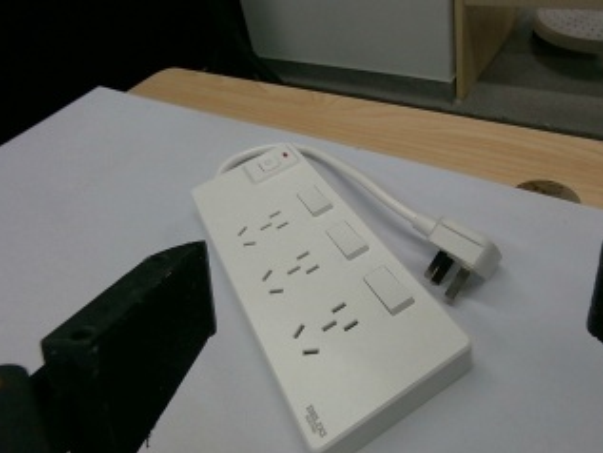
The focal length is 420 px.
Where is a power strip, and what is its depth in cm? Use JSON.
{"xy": [364, 343], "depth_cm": 19.7}
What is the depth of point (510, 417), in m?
0.188
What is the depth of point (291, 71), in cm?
176.9
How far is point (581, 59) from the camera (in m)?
1.545
